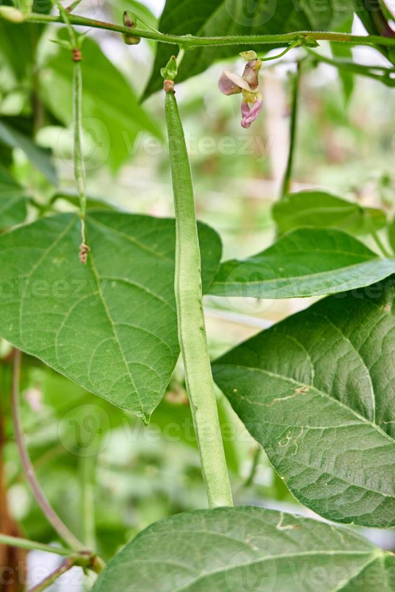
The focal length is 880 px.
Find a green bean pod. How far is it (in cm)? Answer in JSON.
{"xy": [195, 316], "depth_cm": 27.2}
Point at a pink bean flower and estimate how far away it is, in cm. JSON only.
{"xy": [245, 87], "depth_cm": 28.1}
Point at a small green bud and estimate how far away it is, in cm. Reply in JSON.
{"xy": [131, 25], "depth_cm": 27.9}
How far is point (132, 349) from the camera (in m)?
0.292
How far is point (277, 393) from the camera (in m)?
0.301
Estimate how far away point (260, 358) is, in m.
0.314
